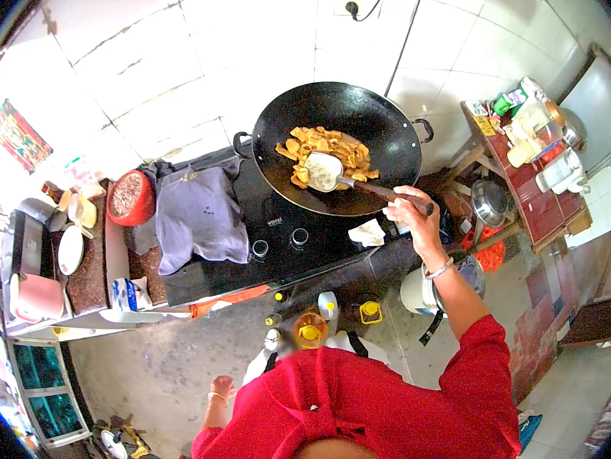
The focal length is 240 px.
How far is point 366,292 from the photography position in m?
1.26

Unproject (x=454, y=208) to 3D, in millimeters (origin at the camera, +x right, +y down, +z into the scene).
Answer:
(1003, -139, 1372)

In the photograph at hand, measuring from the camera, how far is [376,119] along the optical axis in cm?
62.5

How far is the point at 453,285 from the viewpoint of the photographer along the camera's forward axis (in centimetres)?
31.8

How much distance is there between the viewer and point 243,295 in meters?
1.13

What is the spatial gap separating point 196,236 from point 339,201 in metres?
0.39

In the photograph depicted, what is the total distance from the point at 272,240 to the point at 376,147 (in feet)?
1.63

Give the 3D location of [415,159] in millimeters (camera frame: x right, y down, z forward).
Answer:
(290, -183, 562)

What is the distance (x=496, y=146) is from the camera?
82.2 centimetres

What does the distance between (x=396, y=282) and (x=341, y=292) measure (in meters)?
0.33

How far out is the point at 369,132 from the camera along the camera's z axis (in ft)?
2.09

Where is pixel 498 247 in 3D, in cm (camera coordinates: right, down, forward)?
(127.8, 12.2, 118.8)

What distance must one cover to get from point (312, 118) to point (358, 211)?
0.31 metres

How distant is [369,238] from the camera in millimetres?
614

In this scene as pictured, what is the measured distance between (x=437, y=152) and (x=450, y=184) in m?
0.28

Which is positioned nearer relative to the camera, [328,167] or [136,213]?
[328,167]

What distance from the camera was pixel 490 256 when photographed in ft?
3.95

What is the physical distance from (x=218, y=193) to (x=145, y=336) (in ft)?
3.98

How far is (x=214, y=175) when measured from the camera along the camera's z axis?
0.63m

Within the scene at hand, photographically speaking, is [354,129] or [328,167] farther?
[354,129]
